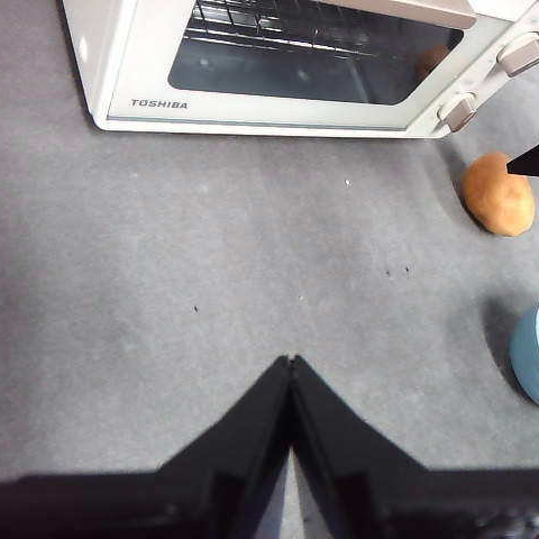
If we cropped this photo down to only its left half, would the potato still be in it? no
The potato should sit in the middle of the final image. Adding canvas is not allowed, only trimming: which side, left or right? left
